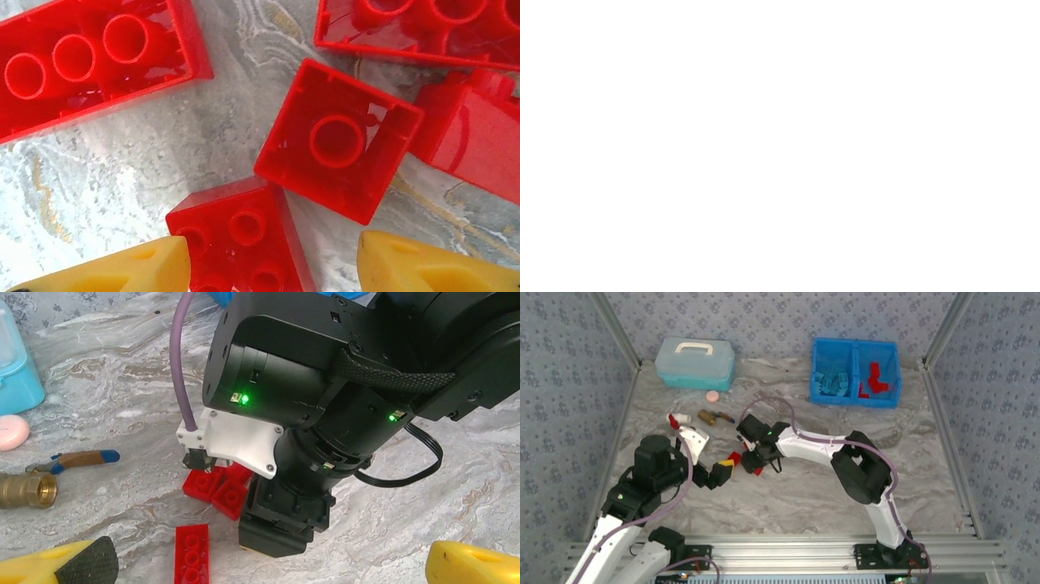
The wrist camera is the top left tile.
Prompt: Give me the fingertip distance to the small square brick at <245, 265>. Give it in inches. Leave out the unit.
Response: 0.4

